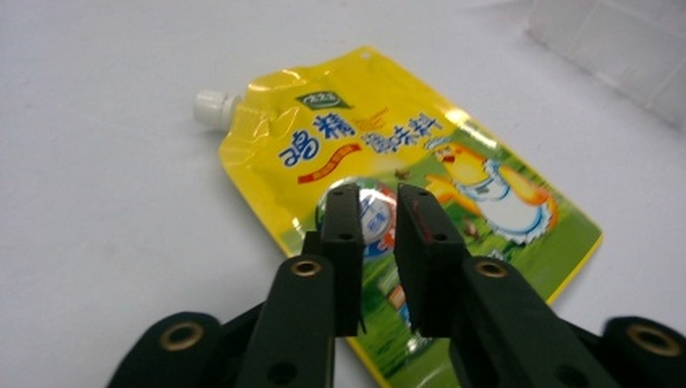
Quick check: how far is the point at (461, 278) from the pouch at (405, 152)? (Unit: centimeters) 13.3 cm
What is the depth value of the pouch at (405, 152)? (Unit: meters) Approximately 0.199 m.
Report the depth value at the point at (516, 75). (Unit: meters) Maybe 0.286 m.
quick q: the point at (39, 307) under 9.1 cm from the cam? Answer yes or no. no
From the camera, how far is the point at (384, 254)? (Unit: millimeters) Approximately 153 mm.
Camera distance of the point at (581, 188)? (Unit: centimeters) 21.5 cm or so.
